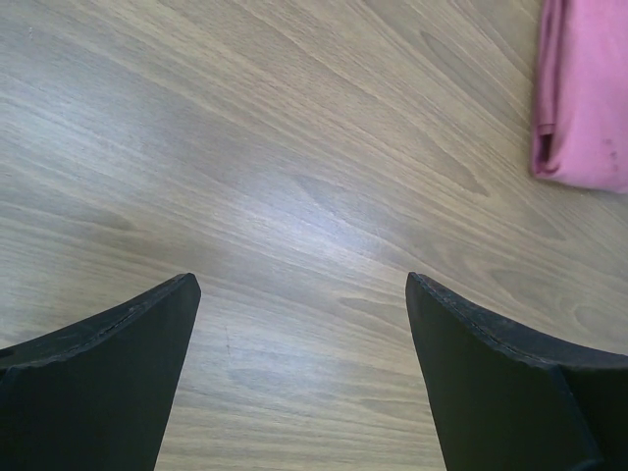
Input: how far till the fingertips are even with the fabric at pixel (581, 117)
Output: roughly 23.8 cm
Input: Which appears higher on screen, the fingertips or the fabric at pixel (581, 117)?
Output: the fabric at pixel (581, 117)
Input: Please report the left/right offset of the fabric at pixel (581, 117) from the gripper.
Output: right by 26.0 cm
